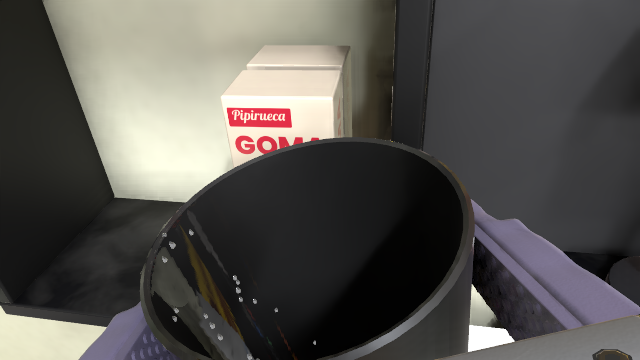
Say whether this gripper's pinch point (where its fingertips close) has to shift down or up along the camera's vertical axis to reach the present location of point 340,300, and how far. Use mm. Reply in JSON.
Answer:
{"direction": "down", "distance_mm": 29}

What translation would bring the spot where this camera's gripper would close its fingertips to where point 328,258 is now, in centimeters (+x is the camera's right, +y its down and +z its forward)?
(0.4, 0.6, 2.8)

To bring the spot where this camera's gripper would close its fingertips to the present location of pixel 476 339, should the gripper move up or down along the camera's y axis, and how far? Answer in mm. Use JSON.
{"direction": "down", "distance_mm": 119}

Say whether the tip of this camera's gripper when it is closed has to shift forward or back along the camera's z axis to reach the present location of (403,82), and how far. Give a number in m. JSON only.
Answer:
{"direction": "forward", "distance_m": 0.019}

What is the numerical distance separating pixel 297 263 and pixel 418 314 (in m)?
0.110

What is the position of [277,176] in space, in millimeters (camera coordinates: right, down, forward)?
(-18, -1, 188)

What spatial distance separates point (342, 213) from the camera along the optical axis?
7.79 inches

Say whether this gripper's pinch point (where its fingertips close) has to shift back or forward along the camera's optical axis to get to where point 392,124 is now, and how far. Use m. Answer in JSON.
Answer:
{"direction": "forward", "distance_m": 0.032}

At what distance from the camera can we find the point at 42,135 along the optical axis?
15.05 inches

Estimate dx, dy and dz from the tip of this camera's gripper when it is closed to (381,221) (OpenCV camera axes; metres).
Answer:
(0.026, -0.013, 0.009)

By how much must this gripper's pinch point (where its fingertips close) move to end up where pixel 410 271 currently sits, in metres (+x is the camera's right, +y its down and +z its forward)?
(0.039, 0.009, 0.013)

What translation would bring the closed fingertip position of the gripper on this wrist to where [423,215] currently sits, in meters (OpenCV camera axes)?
(0.039, -0.017, -0.012)

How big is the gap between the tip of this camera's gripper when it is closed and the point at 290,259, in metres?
0.027

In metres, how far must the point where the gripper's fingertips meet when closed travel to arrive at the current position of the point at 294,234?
0.023

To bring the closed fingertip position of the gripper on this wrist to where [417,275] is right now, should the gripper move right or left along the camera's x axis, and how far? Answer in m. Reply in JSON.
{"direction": "right", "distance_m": 0.042}

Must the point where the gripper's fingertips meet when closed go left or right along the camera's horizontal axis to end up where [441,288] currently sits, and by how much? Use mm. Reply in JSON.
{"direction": "right", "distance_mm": 29}

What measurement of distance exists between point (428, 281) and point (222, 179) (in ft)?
0.309

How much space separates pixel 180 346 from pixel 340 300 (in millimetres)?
122

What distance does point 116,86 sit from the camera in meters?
0.408

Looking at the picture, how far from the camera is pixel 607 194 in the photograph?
365 millimetres
